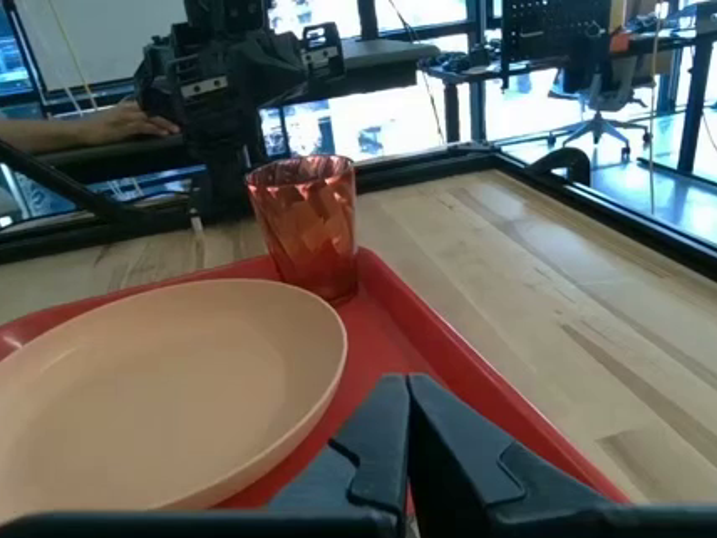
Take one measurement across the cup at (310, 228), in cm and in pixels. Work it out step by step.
True span ≈ 7.3 cm
Edge pixels: (263, 230), (353, 228)
Apparent span = √((353 - 263)² + (230 - 228)²) = 90 px
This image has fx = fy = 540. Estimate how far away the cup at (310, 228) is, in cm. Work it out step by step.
Depth = focal length × true span / apparent span = 540 × 7.3 / 90 = 43.8 cm
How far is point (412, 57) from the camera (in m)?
1.102
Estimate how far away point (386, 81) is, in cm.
111.2
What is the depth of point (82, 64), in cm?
302.7
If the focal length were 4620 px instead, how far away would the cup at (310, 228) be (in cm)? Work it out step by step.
Depth = focal length × true span / apparent span = 4620 × 7.3 / 90 = 374.7 cm
